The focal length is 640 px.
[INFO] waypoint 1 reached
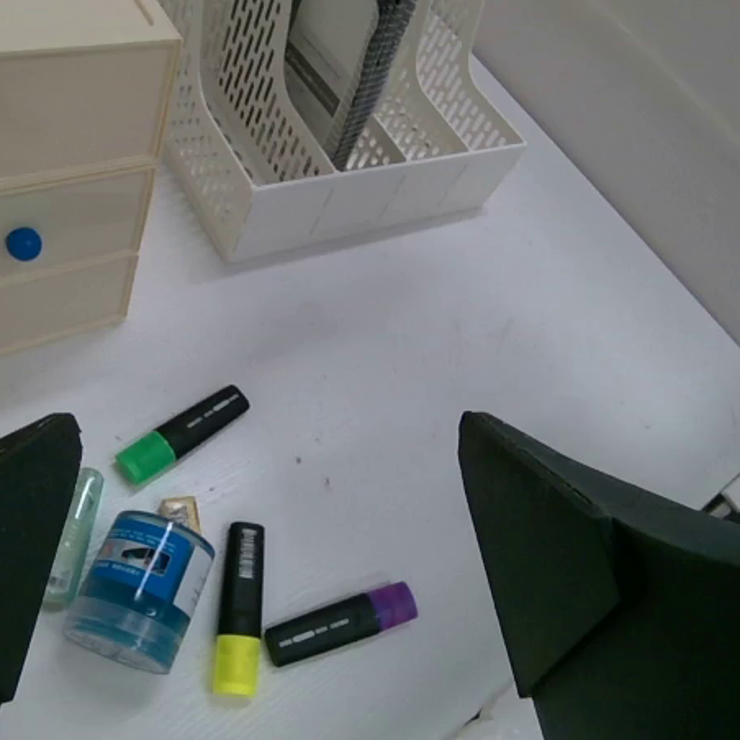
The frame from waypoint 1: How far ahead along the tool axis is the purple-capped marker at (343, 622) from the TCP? 4.4 cm
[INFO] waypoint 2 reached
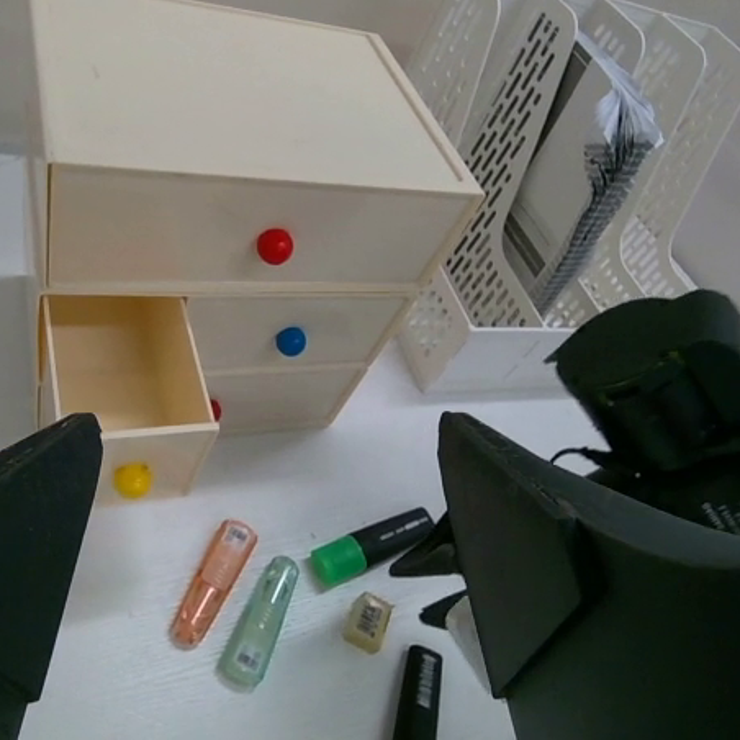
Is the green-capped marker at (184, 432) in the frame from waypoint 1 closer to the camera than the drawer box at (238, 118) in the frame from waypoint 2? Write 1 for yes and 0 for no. 0
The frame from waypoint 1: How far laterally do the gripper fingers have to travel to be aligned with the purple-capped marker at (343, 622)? 4.0 cm to the right
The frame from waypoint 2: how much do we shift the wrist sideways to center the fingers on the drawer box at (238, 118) 2.0 cm to the left
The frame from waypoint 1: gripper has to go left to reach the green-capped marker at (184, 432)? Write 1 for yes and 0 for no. 1
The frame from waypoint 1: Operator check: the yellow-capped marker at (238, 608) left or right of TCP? left
